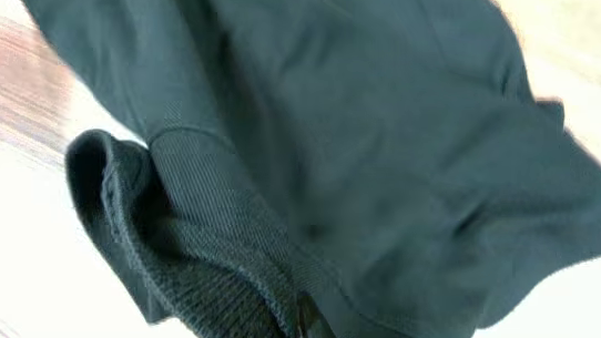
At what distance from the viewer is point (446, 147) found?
27.3 cm

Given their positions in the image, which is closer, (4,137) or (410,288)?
(410,288)

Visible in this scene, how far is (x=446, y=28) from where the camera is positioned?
276 millimetres

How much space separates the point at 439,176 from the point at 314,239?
104 millimetres

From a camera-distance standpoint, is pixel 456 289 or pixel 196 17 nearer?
pixel 456 289

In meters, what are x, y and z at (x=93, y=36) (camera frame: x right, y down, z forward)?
(-0.171, -0.110, 0.289)

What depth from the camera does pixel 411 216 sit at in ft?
0.881

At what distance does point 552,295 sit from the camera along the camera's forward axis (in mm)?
259

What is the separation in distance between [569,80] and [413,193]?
14.0cm

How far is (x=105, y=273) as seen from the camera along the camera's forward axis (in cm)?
27.8

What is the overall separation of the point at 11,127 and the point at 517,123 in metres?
0.404

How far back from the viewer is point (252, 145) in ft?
0.885

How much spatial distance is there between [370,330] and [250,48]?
230 millimetres

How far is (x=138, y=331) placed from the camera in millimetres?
273

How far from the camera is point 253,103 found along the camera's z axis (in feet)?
0.910

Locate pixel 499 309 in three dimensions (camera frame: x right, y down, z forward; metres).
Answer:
(0.139, 0.099, 0.254)

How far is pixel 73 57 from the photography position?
0.289 meters

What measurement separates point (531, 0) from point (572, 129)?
101 mm

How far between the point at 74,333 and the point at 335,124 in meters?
0.265

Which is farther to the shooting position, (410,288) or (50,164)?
(50,164)

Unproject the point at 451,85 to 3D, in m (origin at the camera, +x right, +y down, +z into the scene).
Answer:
(0.114, -0.063, 0.276)
